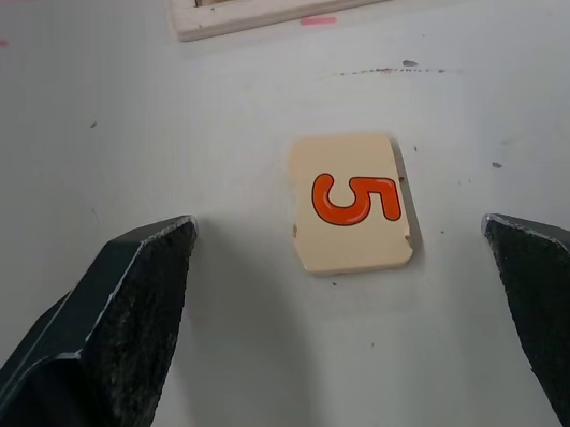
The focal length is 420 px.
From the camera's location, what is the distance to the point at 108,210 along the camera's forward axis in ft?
0.35

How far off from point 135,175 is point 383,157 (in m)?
0.07

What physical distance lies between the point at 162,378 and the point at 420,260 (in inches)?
2.45

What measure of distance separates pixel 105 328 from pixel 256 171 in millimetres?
59

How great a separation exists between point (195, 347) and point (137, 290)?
2.9 centimetres

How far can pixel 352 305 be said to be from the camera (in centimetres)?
9.7

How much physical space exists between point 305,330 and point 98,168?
0.07 meters

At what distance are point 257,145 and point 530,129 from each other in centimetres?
7.5

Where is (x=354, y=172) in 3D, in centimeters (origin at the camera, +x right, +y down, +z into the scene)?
(1.8, -1.0, 10.6)

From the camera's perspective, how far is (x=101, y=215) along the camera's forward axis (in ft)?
0.35

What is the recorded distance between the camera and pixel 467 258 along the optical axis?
100mm

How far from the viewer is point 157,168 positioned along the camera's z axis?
0.11 m

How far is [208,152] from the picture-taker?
0.11 m

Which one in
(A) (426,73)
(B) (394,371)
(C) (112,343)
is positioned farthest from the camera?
(A) (426,73)

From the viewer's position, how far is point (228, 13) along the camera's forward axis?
0.416 ft

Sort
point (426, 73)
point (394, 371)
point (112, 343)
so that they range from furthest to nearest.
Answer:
point (426, 73)
point (394, 371)
point (112, 343)

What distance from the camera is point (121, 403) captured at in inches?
2.56

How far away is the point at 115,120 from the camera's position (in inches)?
4.64

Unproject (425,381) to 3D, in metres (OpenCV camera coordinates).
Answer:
(0.030, 0.036, 0.090)

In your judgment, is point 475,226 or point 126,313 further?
point 475,226

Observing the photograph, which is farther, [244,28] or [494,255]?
[244,28]

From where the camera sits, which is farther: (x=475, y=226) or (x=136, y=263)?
(x=475, y=226)

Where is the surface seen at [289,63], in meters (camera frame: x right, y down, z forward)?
(0.001, -0.044, 0.123)
